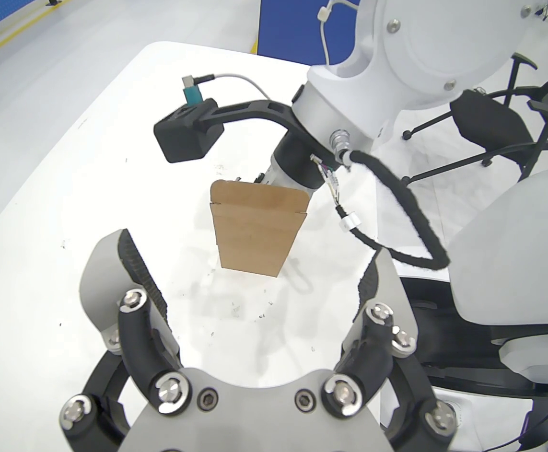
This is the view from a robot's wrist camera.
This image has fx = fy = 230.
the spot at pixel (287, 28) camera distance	1.268 metres
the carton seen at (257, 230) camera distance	0.218 metres
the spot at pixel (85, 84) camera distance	1.550 metres
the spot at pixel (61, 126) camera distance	1.320 metres
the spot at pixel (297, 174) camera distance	0.199 metres
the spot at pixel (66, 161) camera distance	0.369 metres
